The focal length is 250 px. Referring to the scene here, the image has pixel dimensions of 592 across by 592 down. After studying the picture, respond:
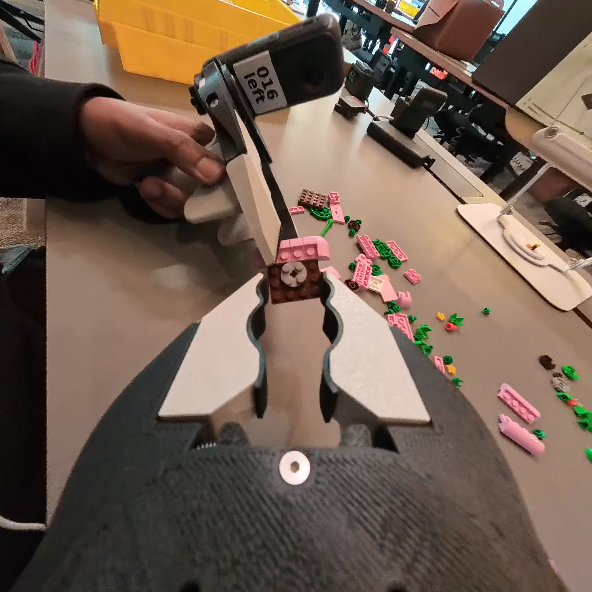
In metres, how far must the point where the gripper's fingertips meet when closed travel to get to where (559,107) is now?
0.41

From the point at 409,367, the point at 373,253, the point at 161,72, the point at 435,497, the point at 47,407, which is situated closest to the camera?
the point at 435,497

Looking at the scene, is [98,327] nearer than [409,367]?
No

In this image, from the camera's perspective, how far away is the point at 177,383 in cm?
7.1

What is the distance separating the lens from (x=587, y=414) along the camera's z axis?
244mm

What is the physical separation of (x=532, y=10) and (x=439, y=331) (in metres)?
0.43

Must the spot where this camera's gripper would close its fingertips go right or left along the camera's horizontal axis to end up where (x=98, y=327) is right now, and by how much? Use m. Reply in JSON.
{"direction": "left", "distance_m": 0.127}

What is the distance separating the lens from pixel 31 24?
1.61 meters

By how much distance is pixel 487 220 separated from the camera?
44.5cm

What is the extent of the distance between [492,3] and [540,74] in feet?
7.38

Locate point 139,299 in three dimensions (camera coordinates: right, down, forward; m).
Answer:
(-0.112, 0.003, 0.178)

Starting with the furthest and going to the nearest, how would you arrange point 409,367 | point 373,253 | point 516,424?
point 373,253 > point 516,424 > point 409,367

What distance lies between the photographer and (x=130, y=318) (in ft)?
0.56

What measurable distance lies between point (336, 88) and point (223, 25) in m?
0.28

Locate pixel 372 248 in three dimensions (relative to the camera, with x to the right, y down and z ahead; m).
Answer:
(0.087, -0.054, 0.284)

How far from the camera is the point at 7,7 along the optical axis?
1.43 meters

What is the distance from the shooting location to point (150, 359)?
15.9cm

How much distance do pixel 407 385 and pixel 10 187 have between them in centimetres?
31.2

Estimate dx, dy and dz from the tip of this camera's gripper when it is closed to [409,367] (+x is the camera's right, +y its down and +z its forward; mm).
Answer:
(35, 36, -77)

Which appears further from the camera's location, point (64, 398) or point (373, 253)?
point (373, 253)

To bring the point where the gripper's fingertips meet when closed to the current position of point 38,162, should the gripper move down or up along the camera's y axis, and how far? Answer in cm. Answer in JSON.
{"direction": "up", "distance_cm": 8.6}

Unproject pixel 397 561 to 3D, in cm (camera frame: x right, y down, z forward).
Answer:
(1.6, 4.2, 3.9)

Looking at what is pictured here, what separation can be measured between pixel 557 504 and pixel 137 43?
2.136 ft

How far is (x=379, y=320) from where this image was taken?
0.315ft

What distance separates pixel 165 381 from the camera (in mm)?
72

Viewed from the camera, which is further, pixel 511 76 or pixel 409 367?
pixel 511 76

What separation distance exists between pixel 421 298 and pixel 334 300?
20.8 cm
